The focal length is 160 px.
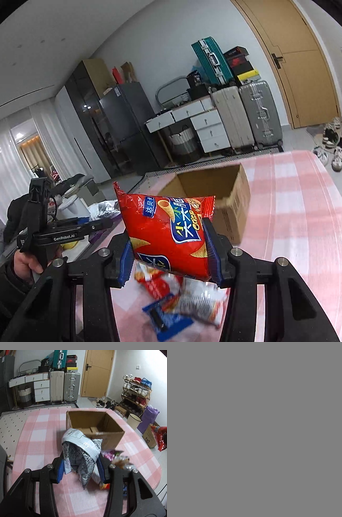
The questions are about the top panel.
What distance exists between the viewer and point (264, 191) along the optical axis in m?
0.421

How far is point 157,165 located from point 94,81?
217.0cm

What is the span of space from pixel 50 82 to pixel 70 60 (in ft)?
2.687

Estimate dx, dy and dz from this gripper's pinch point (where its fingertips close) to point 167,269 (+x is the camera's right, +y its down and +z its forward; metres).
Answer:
(-0.002, 0.022, -0.031)

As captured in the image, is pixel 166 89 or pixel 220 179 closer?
pixel 220 179

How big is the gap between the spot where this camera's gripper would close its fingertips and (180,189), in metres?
0.399

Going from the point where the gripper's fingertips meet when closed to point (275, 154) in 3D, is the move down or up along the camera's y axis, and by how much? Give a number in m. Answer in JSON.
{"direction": "up", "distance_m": 0.117}

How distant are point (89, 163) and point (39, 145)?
5.823 ft

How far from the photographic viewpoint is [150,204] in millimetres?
110

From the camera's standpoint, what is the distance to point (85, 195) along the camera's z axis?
5.266 ft

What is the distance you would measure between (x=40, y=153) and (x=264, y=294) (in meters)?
5.106

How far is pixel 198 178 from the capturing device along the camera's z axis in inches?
19.33

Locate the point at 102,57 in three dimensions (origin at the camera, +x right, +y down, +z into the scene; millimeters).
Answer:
(-1547, -2619, 2750)

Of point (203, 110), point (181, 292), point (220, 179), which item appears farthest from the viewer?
point (203, 110)

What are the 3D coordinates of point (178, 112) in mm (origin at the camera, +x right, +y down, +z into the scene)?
(113, -846, 2241)

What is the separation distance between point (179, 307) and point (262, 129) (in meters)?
2.102

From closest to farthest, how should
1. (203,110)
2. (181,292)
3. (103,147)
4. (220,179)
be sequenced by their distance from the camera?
(181,292)
(220,179)
(203,110)
(103,147)

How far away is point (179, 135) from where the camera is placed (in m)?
2.435

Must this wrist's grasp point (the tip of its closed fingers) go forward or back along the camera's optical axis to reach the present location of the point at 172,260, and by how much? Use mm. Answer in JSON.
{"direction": "back", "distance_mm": 33}

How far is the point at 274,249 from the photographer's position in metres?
0.245

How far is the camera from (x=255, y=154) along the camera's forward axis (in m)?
1.850

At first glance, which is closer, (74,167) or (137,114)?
(137,114)

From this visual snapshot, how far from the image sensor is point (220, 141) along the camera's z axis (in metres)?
2.198

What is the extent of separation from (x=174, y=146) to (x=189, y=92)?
909mm

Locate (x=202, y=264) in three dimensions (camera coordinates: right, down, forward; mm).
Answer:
(20, 59, 90)

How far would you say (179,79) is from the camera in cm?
237.9
